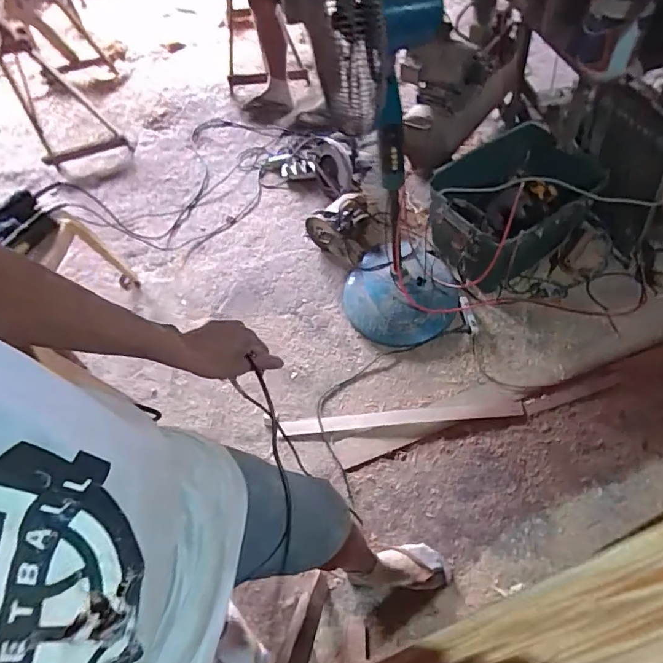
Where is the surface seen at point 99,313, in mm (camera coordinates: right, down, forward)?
(-247, -19, 552)

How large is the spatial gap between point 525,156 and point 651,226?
0.490m

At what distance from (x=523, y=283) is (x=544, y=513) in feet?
2.453

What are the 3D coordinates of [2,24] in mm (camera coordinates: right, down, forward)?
(-1104, -1054, 1792)

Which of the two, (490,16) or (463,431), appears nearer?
(463,431)

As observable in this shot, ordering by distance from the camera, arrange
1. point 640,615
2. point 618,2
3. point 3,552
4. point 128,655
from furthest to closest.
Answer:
1. point 618,2
2. point 640,615
3. point 128,655
4. point 3,552

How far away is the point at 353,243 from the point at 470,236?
1.729 feet

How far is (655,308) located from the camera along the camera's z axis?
1.423m

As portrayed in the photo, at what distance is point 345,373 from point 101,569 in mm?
1215

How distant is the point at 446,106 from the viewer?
1.643m

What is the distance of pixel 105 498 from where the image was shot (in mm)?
320

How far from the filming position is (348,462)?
4.502 feet

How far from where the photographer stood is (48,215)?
1509 mm

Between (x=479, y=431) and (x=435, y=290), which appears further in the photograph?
(x=435, y=290)

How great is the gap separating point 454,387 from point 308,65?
1712 mm

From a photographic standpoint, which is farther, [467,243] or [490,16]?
[490,16]

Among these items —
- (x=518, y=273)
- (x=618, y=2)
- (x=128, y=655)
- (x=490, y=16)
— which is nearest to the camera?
(x=128, y=655)

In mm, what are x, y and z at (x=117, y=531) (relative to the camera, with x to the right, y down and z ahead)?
(-138, 133, 332)

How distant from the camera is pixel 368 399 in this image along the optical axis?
1459mm

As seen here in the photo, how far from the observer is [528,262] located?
1577 millimetres

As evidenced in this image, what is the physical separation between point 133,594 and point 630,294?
1.626 metres

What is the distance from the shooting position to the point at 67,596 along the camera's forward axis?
0.301 m

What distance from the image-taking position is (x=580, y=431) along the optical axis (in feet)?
4.220
